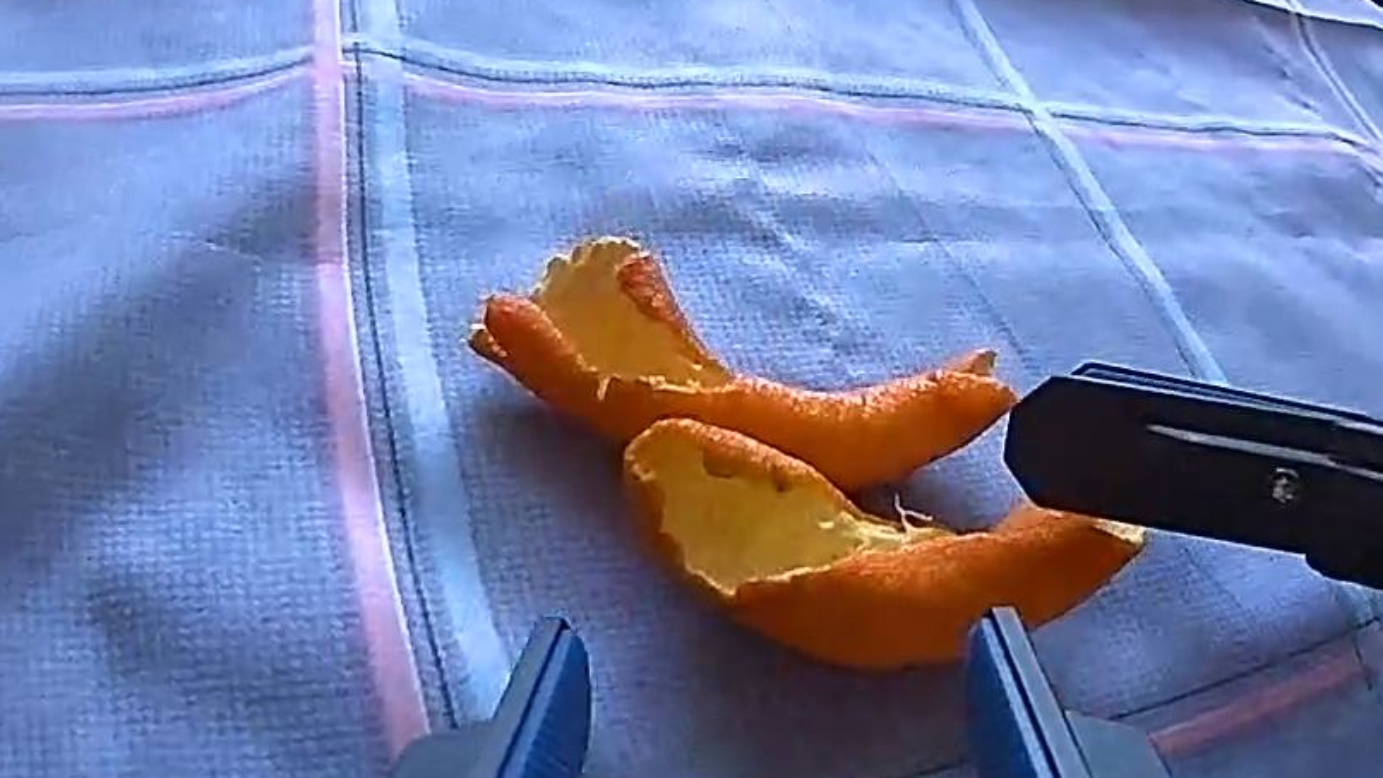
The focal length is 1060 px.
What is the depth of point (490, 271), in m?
0.171
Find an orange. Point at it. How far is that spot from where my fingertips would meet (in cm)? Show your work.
Where the fingertips would meet: pixel (771, 647), depth ≈ 13.1 cm
Orange: pixel (862, 592), depth ≈ 13.2 cm
Ahead = object depth - fingertip depth = 13.2 - 13.1 = 0.1 cm
Right of the fingertips ≈ 1.1 cm
Down from the fingertips ≈ -0.7 cm
Total distance = sqrt(ahead^2 + right^2 + down^2) = sqrt(0.1^2 + 1.1^2 + (-0.7)^2) = 1.3 cm
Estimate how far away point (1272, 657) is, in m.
0.171
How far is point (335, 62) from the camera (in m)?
0.189
